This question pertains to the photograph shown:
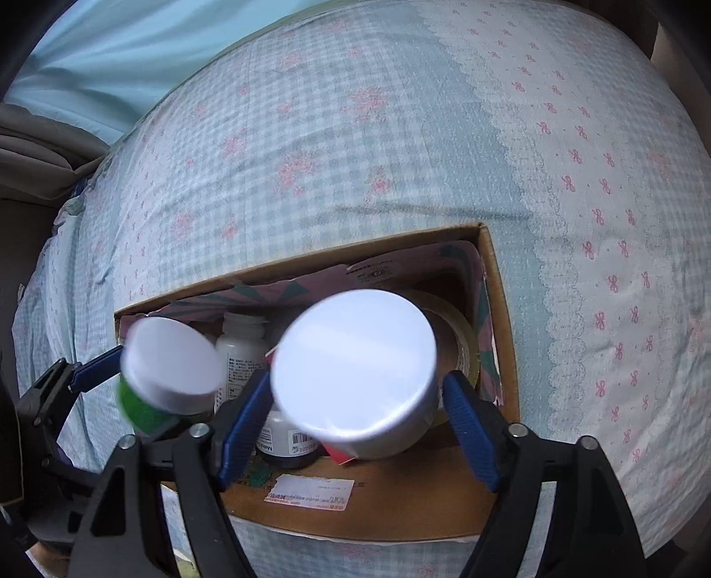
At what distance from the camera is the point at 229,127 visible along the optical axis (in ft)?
0.876

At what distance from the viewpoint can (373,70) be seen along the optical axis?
213mm

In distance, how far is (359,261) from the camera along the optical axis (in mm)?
128

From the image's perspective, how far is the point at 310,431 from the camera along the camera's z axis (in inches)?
3.16

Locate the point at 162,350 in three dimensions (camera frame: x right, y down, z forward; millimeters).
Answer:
(-115, 27, 130)

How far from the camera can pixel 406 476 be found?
6.28 inches

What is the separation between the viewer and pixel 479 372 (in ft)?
0.509

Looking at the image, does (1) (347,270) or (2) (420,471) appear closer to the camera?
(1) (347,270)

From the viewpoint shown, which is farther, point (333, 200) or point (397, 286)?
point (333, 200)

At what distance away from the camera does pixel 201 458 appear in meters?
0.061

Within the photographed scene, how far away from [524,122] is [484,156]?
0.064 metres

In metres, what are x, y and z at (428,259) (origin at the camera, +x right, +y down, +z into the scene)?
(0.038, -0.024, 0.138)

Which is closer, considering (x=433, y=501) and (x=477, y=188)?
(x=433, y=501)

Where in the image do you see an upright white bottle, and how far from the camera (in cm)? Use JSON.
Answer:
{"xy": [242, 351], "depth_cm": 20.2}

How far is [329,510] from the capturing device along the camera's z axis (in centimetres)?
13.9

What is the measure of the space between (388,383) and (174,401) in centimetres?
11.8

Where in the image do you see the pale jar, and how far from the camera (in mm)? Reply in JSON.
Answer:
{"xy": [356, 369], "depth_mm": 86}

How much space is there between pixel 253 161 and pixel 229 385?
0.226m

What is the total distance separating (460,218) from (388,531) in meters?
0.218
